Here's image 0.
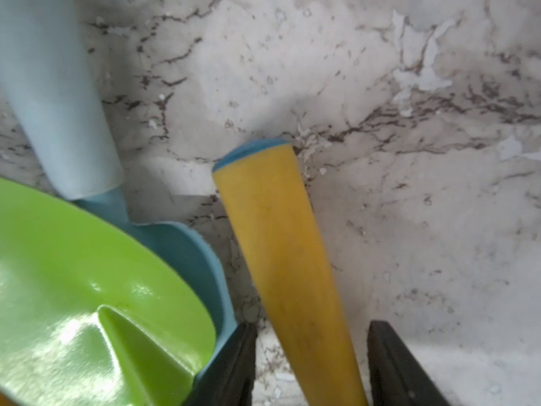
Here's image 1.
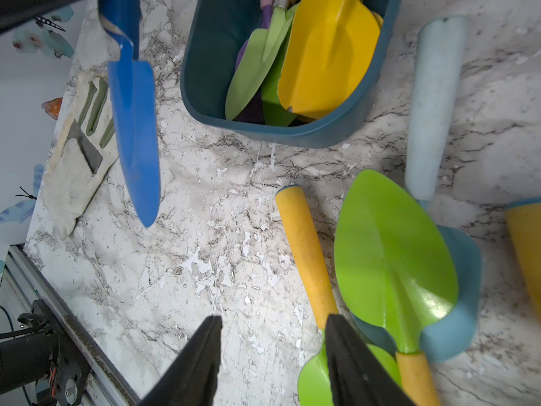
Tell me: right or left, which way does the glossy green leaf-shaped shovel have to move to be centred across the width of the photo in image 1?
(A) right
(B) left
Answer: B
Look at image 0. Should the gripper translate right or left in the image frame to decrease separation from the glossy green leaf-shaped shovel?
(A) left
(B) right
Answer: A
